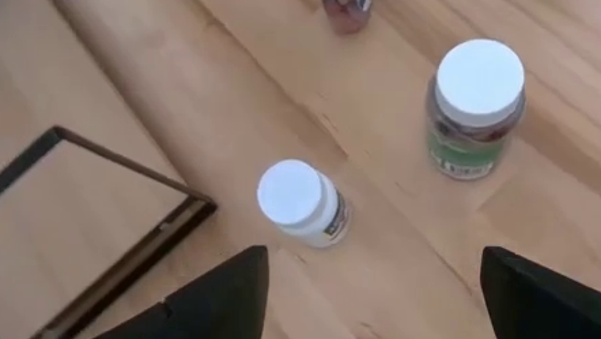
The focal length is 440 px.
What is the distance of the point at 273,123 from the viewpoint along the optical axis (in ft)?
1.36

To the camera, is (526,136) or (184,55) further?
(184,55)

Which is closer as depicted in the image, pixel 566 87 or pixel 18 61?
pixel 566 87

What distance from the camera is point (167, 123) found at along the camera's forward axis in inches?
17.65

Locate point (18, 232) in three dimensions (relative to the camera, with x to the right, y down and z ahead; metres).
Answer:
(-0.243, 0.055, 0.401)

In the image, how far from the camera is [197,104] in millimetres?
445

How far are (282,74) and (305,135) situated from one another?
6.9 cm

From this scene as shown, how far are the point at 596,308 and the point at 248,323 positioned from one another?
6.3 centimetres

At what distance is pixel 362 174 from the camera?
1.235 ft

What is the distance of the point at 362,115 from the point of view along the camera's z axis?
15.49 inches

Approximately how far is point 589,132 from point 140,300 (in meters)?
0.40

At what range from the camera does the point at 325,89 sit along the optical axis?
41.2 cm

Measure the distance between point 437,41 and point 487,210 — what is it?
16.0 cm

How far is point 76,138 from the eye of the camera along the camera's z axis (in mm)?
251

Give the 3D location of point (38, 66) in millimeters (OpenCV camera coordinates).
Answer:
(-253, -100, 457)

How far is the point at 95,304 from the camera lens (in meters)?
0.39

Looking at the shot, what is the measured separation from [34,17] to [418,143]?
1.334ft

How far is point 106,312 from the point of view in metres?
0.40

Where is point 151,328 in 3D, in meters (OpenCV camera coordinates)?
(-0.022, 0.024, 0.067)

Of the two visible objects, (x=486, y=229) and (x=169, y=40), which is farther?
(x=169, y=40)

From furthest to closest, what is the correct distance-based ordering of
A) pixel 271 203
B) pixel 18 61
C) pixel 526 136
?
pixel 18 61
pixel 526 136
pixel 271 203

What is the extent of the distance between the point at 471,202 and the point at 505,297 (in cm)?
27.1

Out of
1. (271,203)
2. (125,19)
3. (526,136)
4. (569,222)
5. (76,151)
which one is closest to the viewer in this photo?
(271,203)
